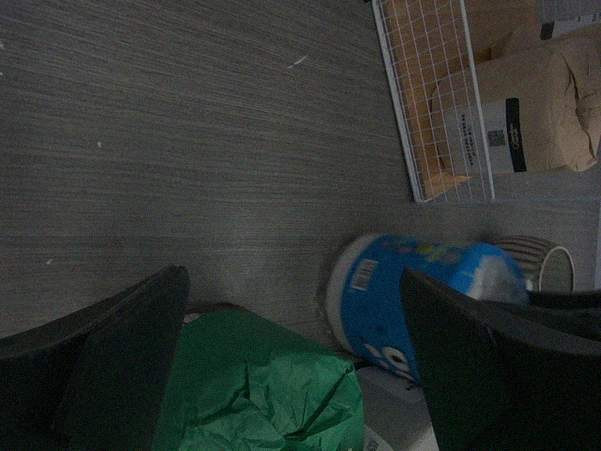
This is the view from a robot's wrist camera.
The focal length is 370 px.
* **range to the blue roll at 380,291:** 26.7 cm
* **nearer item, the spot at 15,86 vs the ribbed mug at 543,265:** the spot at 15,86
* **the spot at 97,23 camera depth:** 21.3 cm
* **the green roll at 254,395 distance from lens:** 15.2 cm
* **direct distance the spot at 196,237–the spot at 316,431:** 14.4 cm
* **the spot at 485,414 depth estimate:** 8.8 cm
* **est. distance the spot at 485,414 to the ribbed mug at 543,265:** 36.1 cm
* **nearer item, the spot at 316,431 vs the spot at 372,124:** the spot at 316,431
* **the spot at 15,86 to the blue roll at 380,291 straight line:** 25.2 cm
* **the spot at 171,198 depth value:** 24.1 cm
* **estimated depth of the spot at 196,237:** 25.1 cm
